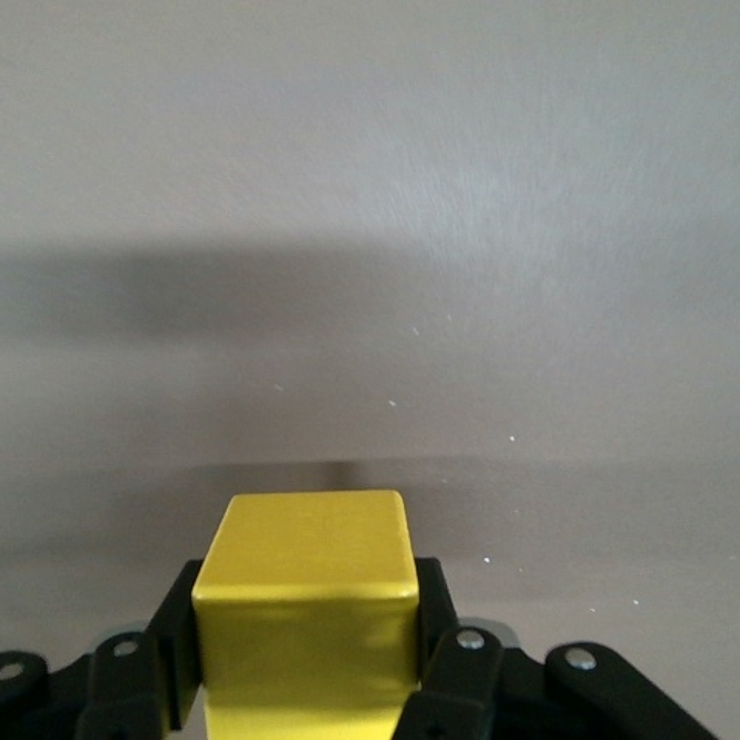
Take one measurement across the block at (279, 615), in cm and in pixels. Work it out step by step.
True span ≈ 4.8 cm
Opposite edges: (195, 615), (418, 615)
Apparent span = 418 - 195 = 223 px
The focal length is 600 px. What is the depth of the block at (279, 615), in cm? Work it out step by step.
Distance = focal length * true span / apparent span = 600 * 4.8 / 223 = 12.9 cm
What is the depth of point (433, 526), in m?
0.21
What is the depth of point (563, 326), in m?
0.20
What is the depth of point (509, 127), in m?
0.19
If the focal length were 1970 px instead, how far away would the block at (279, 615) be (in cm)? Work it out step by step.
Distance = focal length * true span / apparent span = 1970 * 4.8 / 223 = 42.4 cm
